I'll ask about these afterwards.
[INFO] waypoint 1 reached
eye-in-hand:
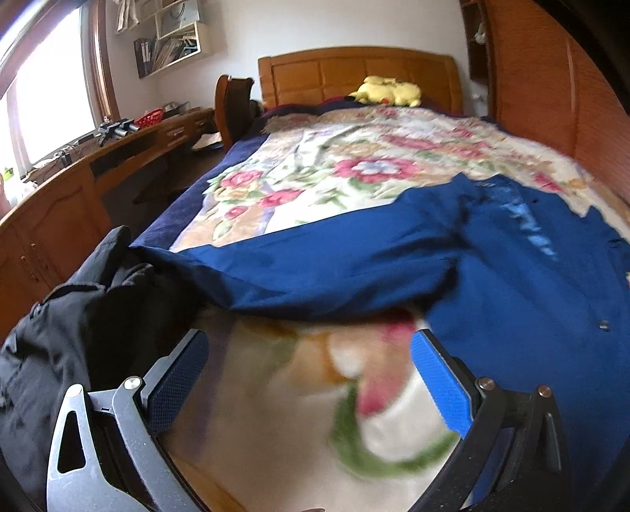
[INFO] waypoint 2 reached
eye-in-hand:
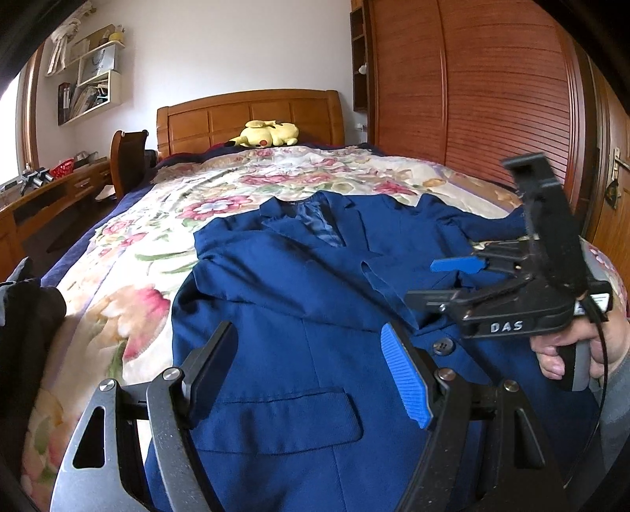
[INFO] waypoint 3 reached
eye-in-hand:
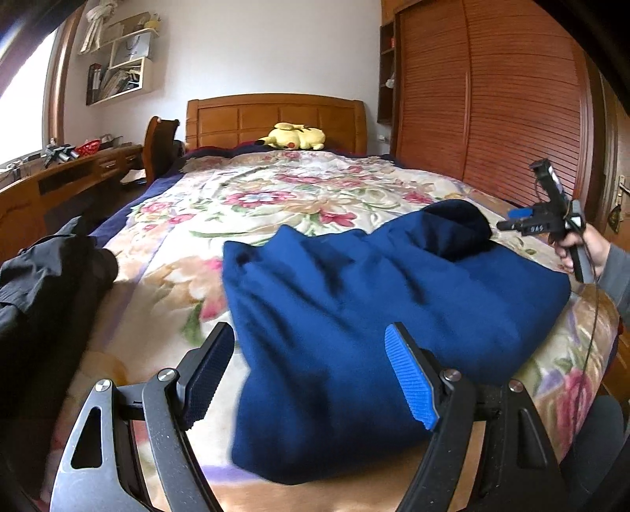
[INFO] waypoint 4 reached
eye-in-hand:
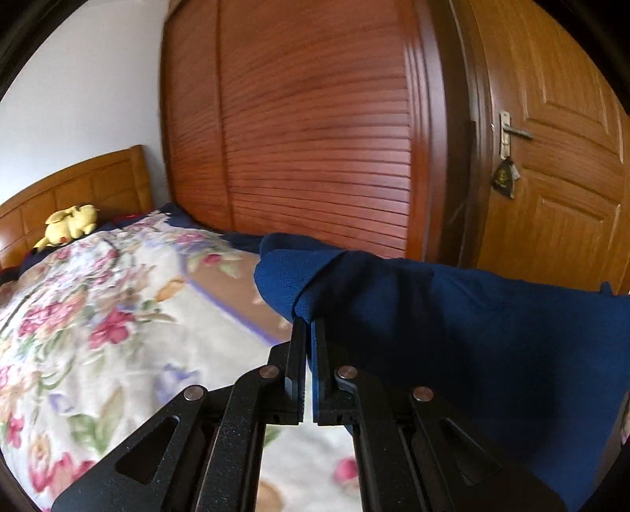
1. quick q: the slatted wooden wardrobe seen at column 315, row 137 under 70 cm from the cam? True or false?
True
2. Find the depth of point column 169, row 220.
About 102.6 cm
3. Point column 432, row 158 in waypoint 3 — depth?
About 120.9 cm
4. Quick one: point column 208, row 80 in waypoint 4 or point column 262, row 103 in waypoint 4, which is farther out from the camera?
Point column 208, row 80 in waypoint 4
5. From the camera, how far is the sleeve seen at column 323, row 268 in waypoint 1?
About 22.0 cm
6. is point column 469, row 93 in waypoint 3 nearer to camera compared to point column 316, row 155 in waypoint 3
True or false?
True
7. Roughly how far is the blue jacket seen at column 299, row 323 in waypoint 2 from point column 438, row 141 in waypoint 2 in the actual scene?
About 117.2 cm
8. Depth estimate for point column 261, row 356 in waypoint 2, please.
About 19.3 cm
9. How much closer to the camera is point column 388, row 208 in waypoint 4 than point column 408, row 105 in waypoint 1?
66.2 cm
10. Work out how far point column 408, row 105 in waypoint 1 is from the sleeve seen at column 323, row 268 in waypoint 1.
About 139.5 cm
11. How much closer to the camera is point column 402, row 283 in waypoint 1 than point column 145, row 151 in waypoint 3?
66.3 cm
